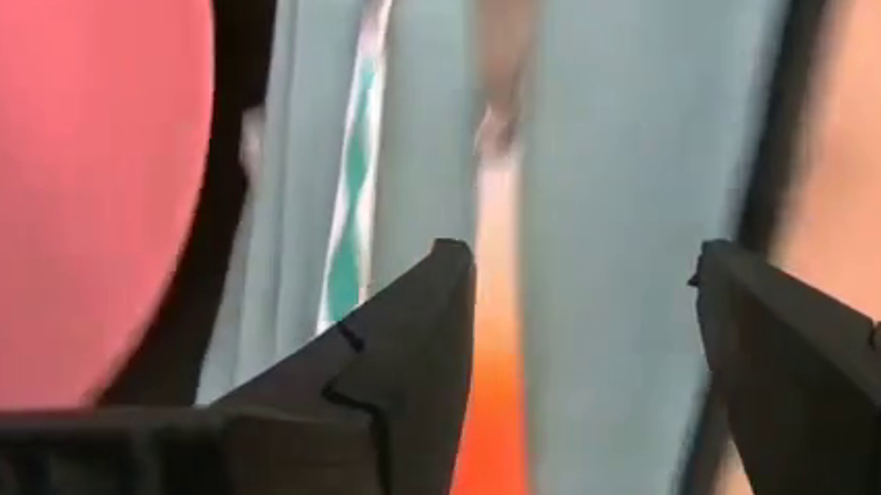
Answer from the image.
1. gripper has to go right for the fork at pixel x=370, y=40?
Nope.
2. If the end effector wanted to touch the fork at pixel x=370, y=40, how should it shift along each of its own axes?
52 millimetres left, 25 millimetres up, 70 millimetres forward.
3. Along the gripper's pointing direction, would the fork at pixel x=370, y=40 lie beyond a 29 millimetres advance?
Yep.
